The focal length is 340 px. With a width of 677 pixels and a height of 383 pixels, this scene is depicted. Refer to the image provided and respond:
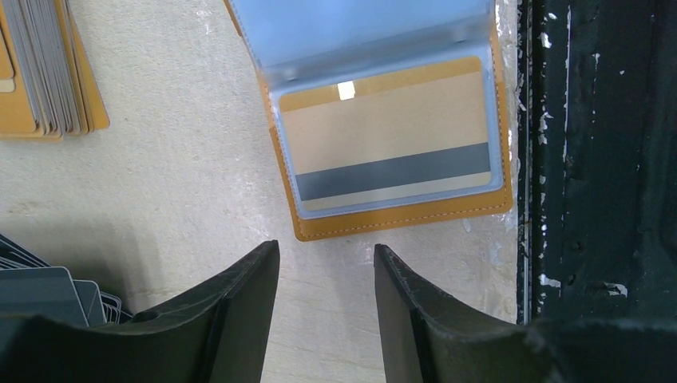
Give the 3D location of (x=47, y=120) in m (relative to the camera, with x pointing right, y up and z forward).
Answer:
(-0.131, 0.033, 0.149)

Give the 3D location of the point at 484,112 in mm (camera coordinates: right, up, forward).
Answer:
(59, 35, 145)

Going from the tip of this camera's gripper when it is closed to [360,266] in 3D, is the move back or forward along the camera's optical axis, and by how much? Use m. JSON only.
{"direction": "forward", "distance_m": 0.030}

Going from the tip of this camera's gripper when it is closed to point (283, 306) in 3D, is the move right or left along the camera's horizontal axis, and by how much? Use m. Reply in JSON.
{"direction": "left", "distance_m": 0.026}

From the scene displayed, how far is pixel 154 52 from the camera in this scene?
6.23 inches

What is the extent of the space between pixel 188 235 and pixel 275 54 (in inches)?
4.23

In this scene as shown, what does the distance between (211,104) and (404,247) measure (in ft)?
0.383

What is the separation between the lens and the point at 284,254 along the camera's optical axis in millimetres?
181

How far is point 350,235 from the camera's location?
174 millimetres

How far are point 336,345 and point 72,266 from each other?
0.530 feet

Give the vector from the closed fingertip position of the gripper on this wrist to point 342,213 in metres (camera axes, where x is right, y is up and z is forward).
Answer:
(0.007, 0.015, 0.014)

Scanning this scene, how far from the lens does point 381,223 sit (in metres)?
0.165

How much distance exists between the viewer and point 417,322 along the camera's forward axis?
0.069 metres

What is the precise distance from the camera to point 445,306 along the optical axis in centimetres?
8.1

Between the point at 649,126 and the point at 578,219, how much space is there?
46mm

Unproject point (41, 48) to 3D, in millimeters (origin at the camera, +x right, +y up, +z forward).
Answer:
(-132, 64, 148)

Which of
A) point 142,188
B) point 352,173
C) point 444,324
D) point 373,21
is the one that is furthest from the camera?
point 142,188

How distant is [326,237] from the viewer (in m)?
0.169

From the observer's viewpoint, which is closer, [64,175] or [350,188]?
[350,188]

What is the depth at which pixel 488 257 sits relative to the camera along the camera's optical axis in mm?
169

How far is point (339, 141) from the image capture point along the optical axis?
0.502 ft

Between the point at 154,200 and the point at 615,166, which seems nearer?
the point at 615,166

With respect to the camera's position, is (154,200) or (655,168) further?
(154,200)

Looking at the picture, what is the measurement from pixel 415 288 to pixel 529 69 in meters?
0.109

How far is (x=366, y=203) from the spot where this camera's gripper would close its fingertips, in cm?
3.0

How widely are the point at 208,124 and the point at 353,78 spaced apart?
0.243ft

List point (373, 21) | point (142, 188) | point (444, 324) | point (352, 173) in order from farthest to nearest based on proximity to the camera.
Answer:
point (142, 188)
point (352, 173)
point (373, 21)
point (444, 324)
